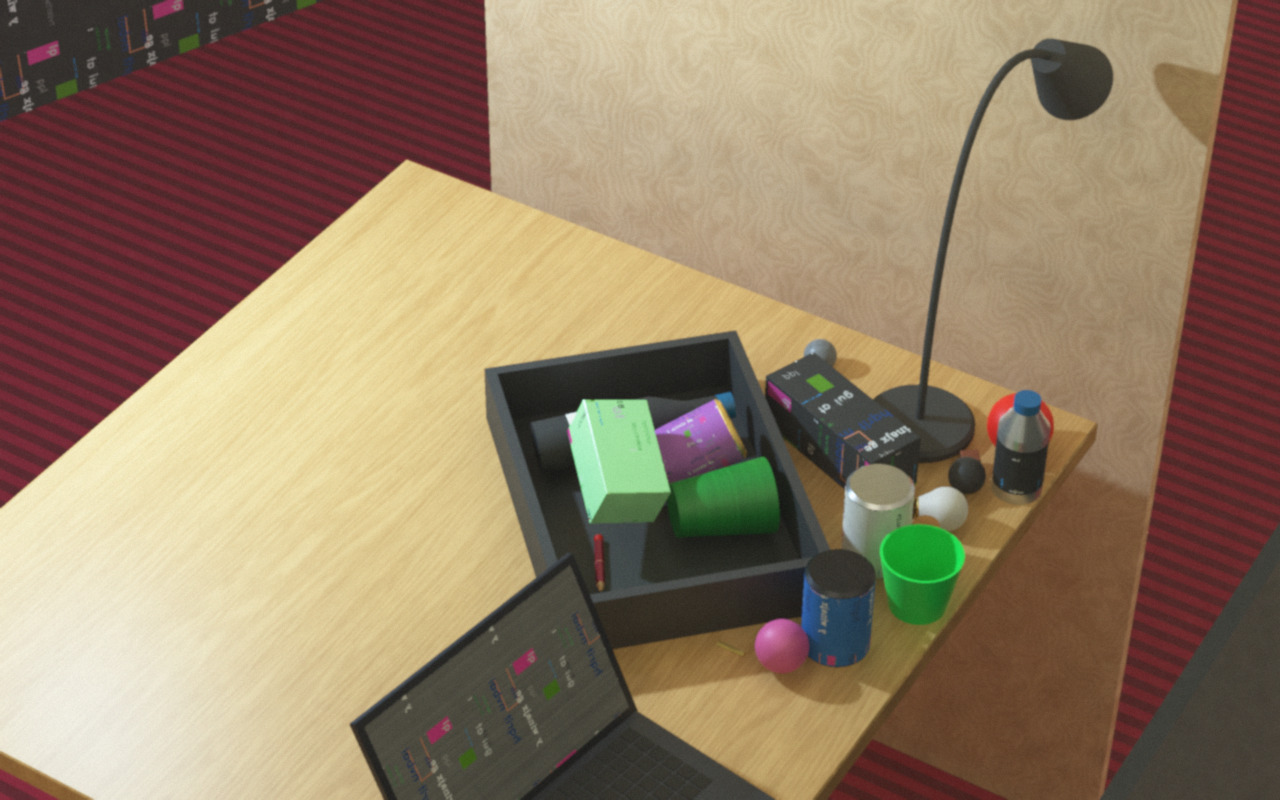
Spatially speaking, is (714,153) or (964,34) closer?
(964,34)

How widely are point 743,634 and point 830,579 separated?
5.62 inches

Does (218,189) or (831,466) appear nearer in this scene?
(831,466)

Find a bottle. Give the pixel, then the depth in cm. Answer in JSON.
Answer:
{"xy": [1021, 451], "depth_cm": 312.4}

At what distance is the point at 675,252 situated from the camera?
12.474ft

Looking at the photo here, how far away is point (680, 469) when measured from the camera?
3.13 m

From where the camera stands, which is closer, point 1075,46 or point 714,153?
point 1075,46

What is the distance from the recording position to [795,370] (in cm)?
324.1

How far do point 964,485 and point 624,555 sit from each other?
1.289 feet

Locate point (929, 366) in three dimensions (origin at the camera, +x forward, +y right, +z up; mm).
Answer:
(3210, 330, 38)

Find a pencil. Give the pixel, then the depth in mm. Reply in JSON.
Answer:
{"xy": [599, 562], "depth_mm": 3084}

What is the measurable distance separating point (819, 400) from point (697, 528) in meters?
0.23

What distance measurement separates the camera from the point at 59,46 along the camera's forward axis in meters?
5.33

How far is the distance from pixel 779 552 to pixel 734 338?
0.30m

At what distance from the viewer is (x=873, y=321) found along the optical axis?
12.062 feet

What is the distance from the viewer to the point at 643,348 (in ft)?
10.71

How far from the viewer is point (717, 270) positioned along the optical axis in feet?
12.40

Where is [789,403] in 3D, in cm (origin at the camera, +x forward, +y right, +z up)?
(321.7, 17.1, -0.4)

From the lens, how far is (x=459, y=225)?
11.697 ft
